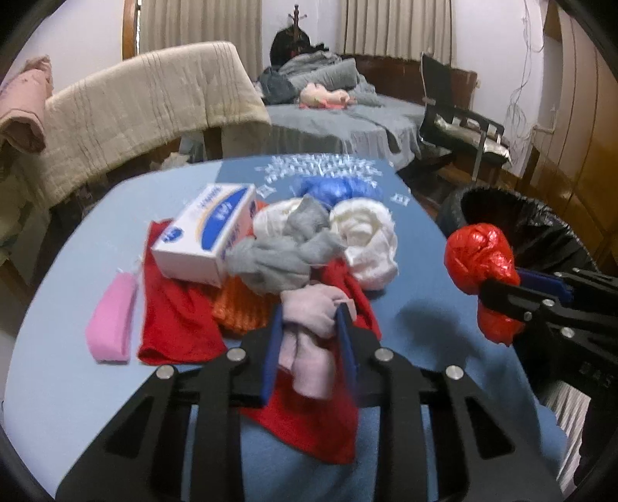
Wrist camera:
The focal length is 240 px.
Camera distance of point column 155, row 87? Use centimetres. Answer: 38.6 centimetres.
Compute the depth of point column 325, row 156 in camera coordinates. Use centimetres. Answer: 41.5 centimetres.
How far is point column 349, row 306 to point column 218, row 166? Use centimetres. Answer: 37.0 centimetres.
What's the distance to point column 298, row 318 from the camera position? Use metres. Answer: 0.114 metres.
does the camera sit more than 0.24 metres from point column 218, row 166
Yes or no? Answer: Yes.
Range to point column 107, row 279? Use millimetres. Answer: 189 millimetres.
